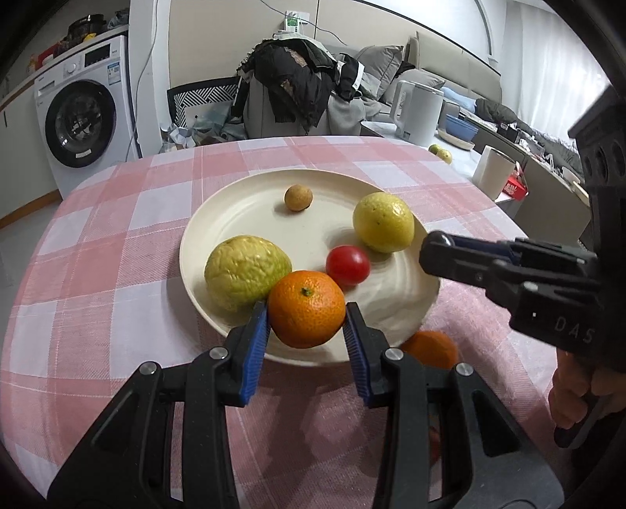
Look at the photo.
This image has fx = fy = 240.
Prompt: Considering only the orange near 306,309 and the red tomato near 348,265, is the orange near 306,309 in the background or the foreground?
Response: The foreground.

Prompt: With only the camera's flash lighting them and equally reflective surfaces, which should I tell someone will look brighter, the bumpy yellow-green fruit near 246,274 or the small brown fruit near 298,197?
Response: The bumpy yellow-green fruit.

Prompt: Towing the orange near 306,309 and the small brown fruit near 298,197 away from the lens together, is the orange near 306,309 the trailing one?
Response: Yes.

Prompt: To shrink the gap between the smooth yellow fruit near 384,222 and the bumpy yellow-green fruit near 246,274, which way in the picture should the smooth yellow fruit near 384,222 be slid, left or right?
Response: Left.

